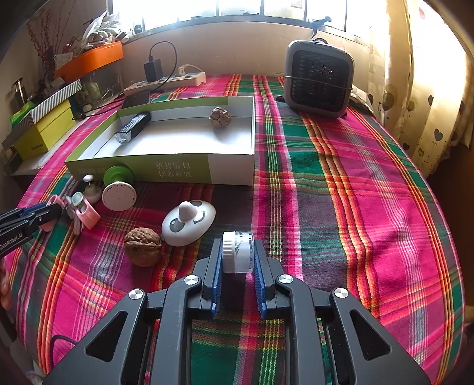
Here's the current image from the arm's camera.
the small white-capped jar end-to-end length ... 0.026 metres
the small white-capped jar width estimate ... 0.018 metres
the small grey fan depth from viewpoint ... 0.221 metres
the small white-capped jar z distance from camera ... 0.102 metres
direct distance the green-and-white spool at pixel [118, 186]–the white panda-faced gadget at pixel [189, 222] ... 0.076 metres
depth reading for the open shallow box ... 0.156 metres
